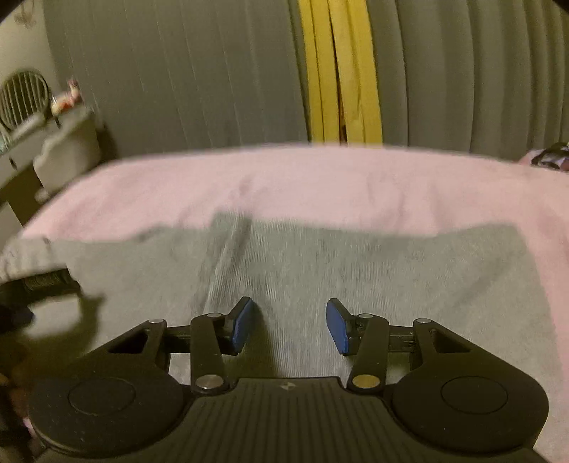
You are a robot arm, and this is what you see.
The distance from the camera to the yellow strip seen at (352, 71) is 76.5 cm.
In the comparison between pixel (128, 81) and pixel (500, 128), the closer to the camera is pixel (500, 128).
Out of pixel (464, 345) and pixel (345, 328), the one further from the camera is pixel (345, 328).
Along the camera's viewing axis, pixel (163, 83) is 90.8 cm out.
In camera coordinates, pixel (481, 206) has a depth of 25.7 cm.
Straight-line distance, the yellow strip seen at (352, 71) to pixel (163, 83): 79.2 cm.
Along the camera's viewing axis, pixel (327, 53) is 73.5 cm out.
